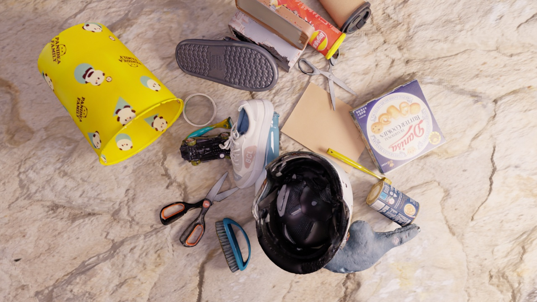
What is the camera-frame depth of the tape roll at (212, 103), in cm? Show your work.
Opposite edges: (182, 111), (217, 110)
Actual size parallel to the image plane ≈ 8.8 cm
Apparent size = √((217 − 182)² + (111 − 110)²) = 35 px
Focal length ≈ 380 px
Depth = focal length × actual size ÷ apparent size = 380 × 8.8 ÷ 35 = 95.5 cm
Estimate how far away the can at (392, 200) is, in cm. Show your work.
Opposite edges: (370, 189), (415, 218)
Actual size parallel to the image plane ≈ 13.3 cm
Apparent size = √((415 − 370)² + (218 − 189)²) = 54 px
Depth = focal length × actual size ÷ apparent size = 380 × 13.3 ÷ 54 = 93.6 cm
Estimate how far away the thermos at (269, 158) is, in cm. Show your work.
Opposite edges: (277, 113), (256, 193)
Actual size parallel to the image plane ≈ 20.8 cm
Apparent size = √((277 − 256)² + (193 − 113)²) = 83 px
Depth = focal length × actual size ÷ apparent size = 380 × 20.8 ÷ 83 = 95.2 cm
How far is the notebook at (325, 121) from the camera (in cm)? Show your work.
Opposite edges: (294, 106), (363, 149)
Actual size parallel to the image plane ≈ 20.9 cm
Apparent size = √((363 − 294)² + (149 − 106)²) = 81 px
Depth = focal length × actual size ÷ apparent size = 380 × 20.9 ÷ 81 = 98.0 cm
